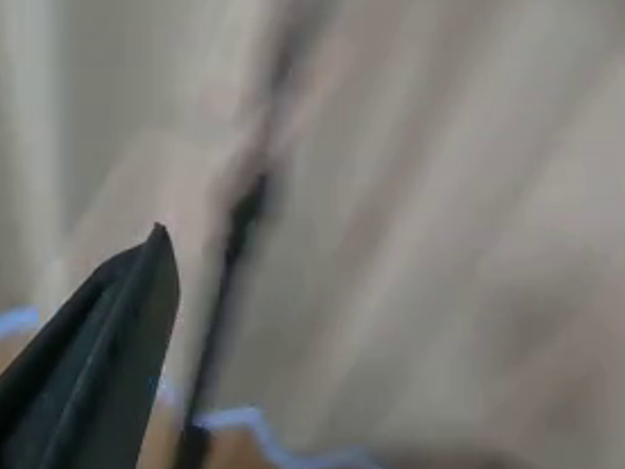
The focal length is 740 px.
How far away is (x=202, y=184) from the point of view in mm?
806

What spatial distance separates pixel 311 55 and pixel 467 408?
565mm

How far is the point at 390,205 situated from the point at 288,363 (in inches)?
13.76

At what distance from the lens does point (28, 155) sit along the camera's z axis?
84.8cm

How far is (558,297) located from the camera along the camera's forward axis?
0.761 m

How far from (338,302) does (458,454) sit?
0.369 meters

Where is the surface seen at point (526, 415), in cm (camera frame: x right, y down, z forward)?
(28.5, 24.1, 94.1)

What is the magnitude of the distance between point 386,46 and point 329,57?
47 millimetres

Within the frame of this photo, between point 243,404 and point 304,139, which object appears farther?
point 243,404

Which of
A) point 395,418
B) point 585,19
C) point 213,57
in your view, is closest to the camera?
point 585,19

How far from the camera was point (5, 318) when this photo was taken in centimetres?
117.2

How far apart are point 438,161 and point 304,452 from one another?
634 millimetres

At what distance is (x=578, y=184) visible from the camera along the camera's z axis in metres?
0.646

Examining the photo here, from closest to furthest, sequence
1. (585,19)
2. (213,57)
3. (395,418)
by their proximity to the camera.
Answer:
(585,19) → (213,57) → (395,418)

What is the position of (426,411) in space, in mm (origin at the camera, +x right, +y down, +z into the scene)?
(161, 246, 1001)

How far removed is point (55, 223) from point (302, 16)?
0.437 meters

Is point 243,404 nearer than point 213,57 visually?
No

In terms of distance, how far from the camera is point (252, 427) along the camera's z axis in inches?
45.19

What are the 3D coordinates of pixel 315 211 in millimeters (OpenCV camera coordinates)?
(6, -21, 756)

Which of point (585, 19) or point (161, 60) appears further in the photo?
point (161, 60)

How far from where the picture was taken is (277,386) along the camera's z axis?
1.039 m

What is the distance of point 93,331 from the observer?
15.4 cm

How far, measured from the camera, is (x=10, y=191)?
961mm
